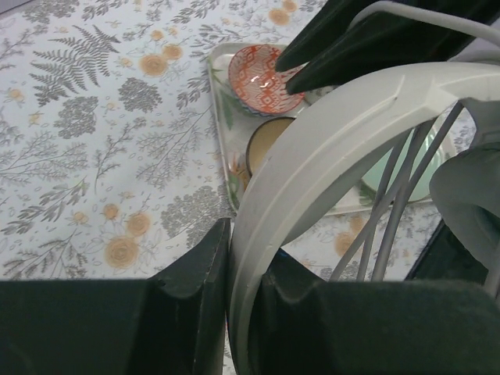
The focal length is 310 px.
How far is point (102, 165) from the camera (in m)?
0.415
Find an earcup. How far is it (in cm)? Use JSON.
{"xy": [464, 187], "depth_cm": 13.0}
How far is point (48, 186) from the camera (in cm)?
39.0
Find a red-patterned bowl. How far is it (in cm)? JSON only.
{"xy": [258, 85], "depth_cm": 49.4}
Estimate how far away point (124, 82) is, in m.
0.457
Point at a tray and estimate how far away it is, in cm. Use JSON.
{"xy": [237, 124], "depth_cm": 47.9}
